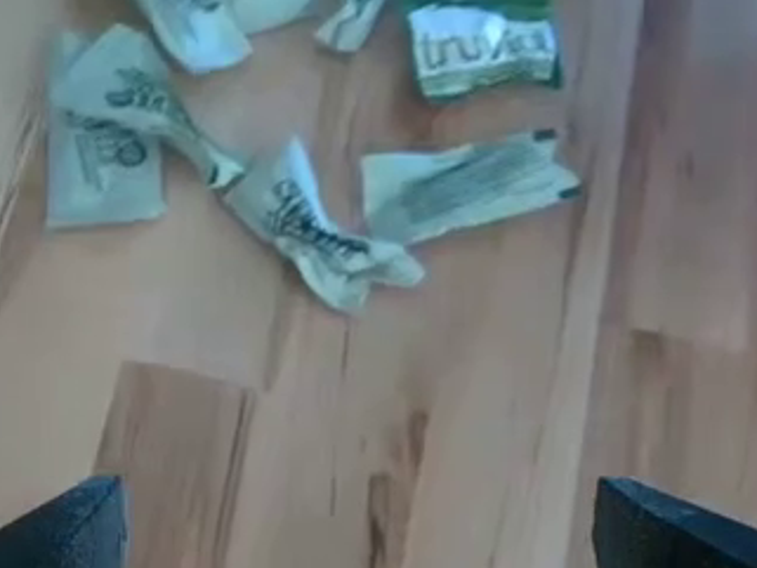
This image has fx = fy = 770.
Operator: If the photo were cut vertically halfway between the green-and-white packet located at (345, 262) and the green packet located at (482, 27), would the green packet located at (482, 27) be on the left or right piece?
Robot: Right.
Operator: Filling the blank in 'the green-and-white packet located at (345, 262) is to the ___ of the green packet located at (482, 27)', which word makes it false, left or right?
Robot: Right.
